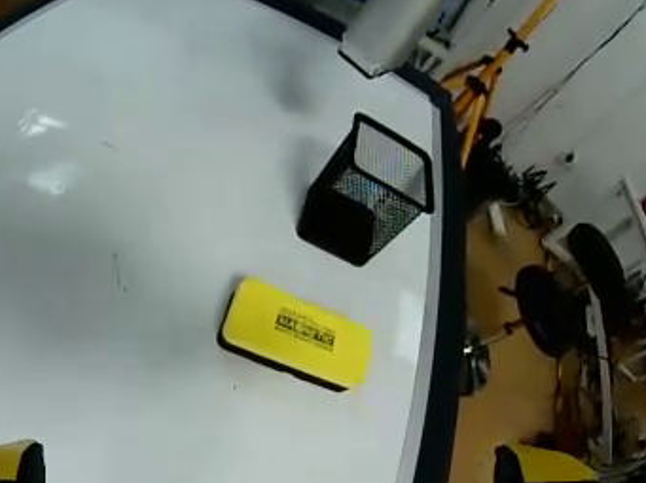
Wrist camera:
I'd like the real length of the yellow eraser, please. In cm, please. -> 10.8
From this vantage point, how far off is the yellow eraser? In cm, please. -> 27.2
